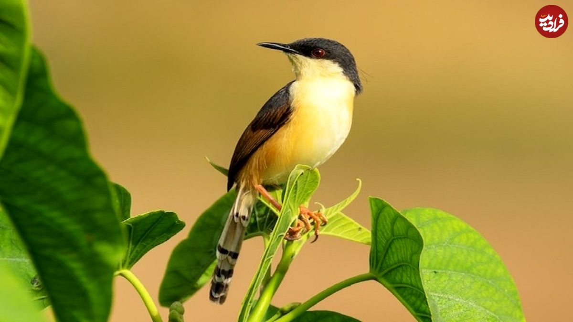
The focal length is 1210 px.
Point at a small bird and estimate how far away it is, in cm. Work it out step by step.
Location: (289, 138)
Opposite edges: (209, 296), (337, 42)
Span in the image = sqrt((337 - 209)^2 + (296 - 42)^2) = 284 px
Physical span ≈ 10.5 cm
Depth = focal length * physical span / span in the image = 1210 * 10.5 / 284 = 44.7 cm
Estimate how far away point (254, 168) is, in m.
0.447
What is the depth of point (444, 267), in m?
0.298
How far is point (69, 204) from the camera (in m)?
0.208
